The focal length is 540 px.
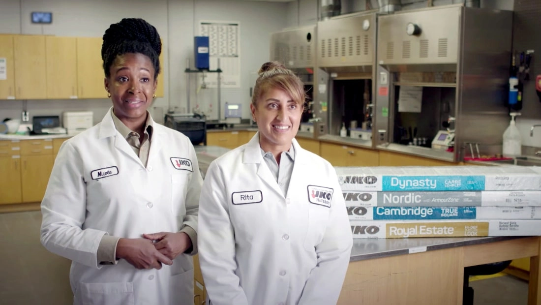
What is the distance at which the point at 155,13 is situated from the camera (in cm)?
789

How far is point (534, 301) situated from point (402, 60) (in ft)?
10.8

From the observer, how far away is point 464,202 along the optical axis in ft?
7.54

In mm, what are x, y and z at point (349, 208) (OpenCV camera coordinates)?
(334, 238, 2277)

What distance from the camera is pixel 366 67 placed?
600cm

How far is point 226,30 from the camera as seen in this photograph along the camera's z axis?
8.38m

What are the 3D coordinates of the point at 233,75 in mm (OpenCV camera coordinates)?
(-580, -1218, 8523)

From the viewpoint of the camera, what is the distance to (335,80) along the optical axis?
21.9ft

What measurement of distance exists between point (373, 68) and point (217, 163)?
4316 mm

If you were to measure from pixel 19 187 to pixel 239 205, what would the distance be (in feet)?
19.1

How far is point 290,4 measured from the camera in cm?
867

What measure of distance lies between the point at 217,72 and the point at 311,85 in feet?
5.63

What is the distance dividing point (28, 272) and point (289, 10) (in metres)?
5.82

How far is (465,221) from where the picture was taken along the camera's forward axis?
2334mm

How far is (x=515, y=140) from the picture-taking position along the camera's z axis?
492 centimetres

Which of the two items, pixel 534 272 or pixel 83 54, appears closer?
pixel 534 272

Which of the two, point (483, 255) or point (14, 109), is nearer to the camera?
point (483, 255)

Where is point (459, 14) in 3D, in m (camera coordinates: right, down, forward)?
(1.65, -1.20, 4.70)

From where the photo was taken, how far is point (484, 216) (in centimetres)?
233

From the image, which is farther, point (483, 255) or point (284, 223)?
point (483, 255)

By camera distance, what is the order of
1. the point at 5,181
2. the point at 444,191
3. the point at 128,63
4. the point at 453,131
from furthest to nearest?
the point at 5,181, the point at 453,131, the point at 444,191, the point at 128,63

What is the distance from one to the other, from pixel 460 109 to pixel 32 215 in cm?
513

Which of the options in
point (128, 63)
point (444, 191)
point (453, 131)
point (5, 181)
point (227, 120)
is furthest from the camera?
point (227, 120)
